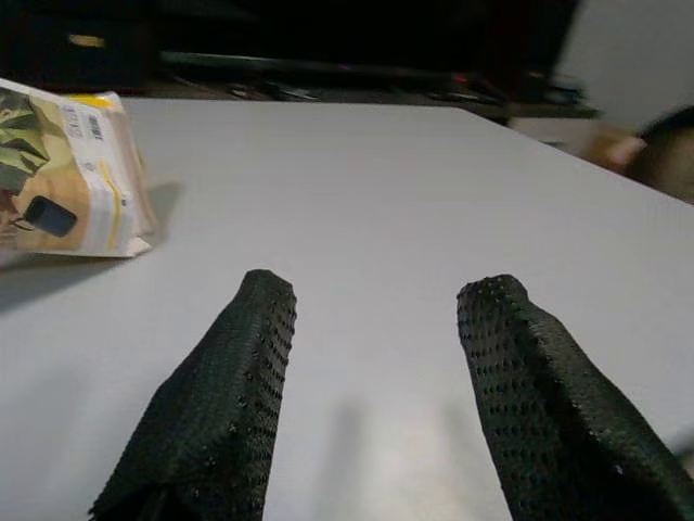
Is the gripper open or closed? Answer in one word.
Open
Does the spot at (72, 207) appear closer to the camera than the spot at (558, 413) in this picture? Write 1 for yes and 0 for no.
0
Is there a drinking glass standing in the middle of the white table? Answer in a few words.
No, there isn't.
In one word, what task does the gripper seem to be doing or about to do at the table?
Grasping
